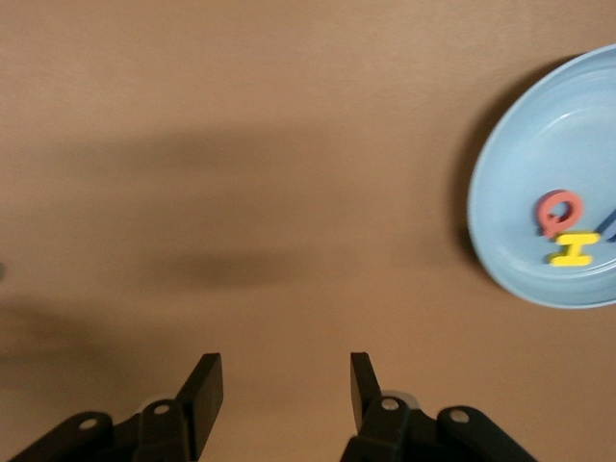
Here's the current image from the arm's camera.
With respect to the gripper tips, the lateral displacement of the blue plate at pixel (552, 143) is 8 inches to the right.
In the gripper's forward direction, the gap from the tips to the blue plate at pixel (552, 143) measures 5 inches.
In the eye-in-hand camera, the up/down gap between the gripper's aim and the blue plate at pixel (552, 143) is 4 inches up.
